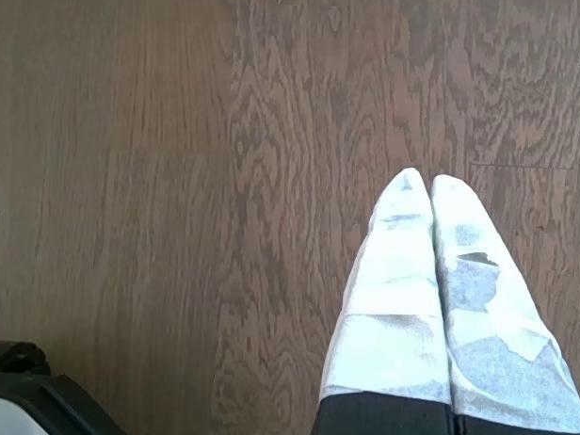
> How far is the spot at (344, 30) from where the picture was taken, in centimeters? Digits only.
66.9
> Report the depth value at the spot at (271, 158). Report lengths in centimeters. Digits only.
66.5
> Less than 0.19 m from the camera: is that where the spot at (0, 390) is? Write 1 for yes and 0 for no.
0
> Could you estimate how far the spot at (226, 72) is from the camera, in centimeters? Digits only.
67.9
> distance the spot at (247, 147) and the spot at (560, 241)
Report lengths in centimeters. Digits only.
35.6
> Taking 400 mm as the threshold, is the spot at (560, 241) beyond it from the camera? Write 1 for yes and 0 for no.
1
